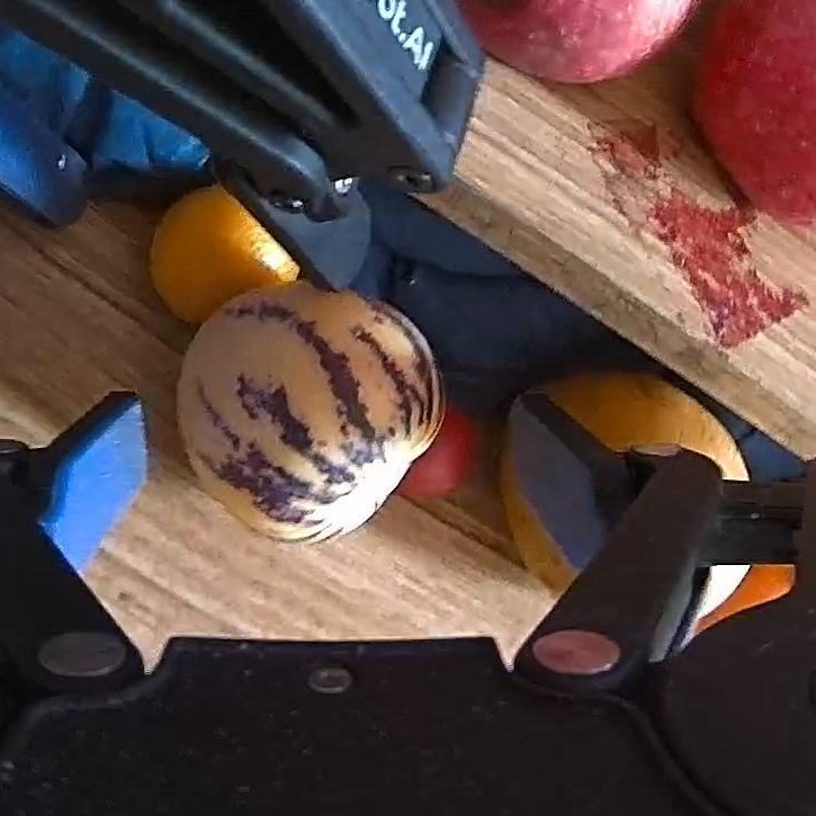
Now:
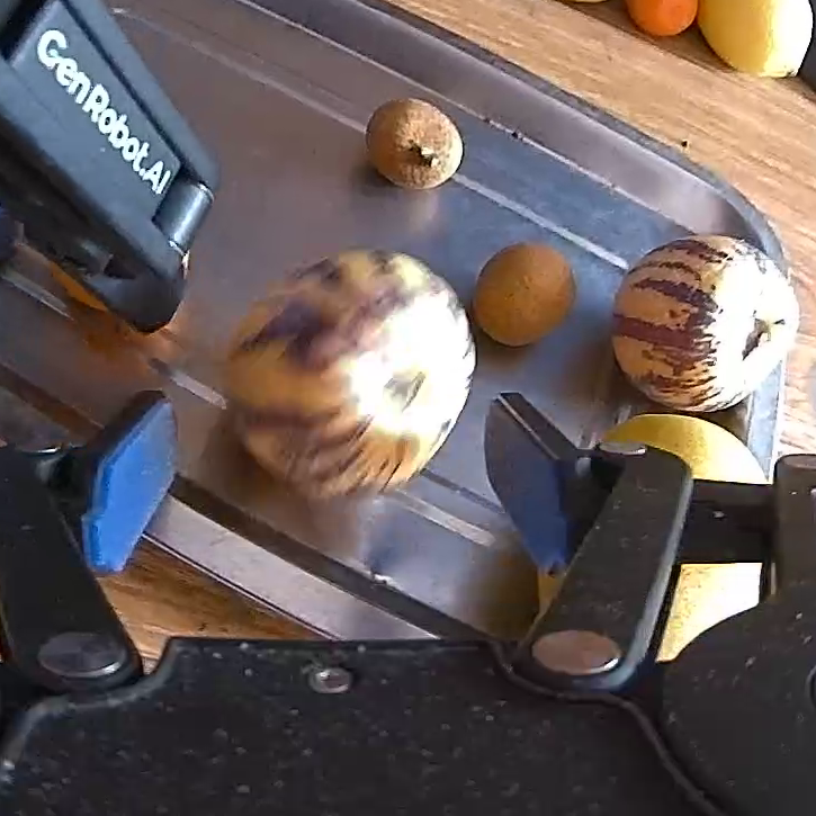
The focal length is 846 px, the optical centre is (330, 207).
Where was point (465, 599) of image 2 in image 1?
out of view
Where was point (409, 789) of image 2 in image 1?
on the gripper
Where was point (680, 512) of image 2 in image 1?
on the gripper
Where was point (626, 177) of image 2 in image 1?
out of view
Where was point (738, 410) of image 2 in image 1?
out of view
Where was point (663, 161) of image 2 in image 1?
out of view
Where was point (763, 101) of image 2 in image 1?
out of view
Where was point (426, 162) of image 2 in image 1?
out of view
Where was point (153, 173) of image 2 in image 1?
moved
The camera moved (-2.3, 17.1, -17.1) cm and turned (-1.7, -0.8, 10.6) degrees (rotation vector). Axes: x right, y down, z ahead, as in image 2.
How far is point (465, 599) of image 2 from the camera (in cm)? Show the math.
In image 1: out of view, so can't triangulate
Estimated depth ≈ 18.4 cm
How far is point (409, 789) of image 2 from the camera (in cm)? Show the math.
In image 1: it moves with the camera, so can't triangulate
Estimated depth ≈ 4.4 cm
